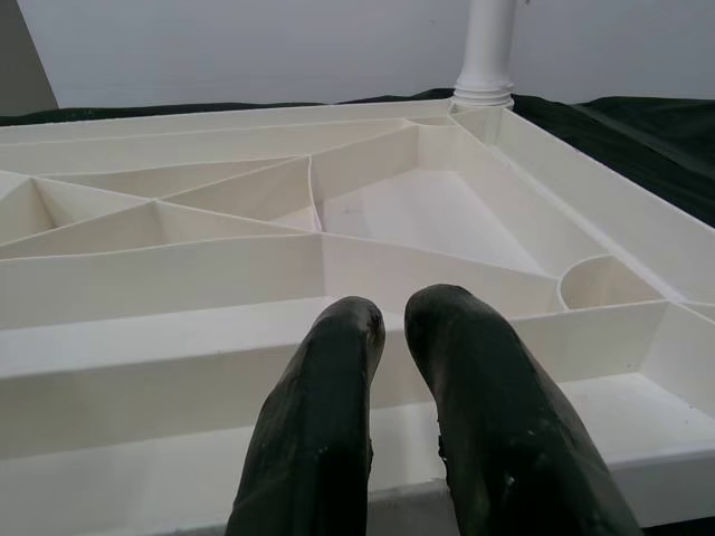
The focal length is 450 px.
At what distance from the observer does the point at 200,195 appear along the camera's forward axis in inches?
9.10

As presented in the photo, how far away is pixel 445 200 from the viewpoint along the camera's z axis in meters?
0.280

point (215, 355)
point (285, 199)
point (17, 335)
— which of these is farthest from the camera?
point (285, 199)

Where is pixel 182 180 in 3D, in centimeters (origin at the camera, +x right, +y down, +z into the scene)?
(-10.0, -4.7, 25.8)

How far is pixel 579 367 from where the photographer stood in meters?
0.148

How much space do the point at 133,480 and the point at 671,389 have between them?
16.8cm

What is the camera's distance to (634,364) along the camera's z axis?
15.2 centimetres

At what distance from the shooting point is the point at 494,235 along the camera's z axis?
23.9 cm

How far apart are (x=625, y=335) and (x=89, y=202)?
24.9 centimetres

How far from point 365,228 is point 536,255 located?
0.294 ft

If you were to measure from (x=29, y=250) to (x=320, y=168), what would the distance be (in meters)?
0.156

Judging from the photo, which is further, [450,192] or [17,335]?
[450,192]

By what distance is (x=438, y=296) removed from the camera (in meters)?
0.091

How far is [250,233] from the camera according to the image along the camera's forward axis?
20.4 centimetres

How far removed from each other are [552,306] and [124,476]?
148mm

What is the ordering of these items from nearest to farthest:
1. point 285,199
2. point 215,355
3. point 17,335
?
point 215,355 → point 17,335 → point 285,199

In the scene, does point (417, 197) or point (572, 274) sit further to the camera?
point (417, 197)

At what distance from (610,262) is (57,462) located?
200mm

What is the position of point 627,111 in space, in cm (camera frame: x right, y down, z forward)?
(29.6, -16.7, 49.3)

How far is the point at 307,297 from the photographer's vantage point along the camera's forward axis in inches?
7.37

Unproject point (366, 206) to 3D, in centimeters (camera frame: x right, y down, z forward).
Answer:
(0.6, -3.4, 27.3)

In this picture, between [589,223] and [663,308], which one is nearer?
[663,308]

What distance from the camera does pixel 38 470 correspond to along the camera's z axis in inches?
5.15
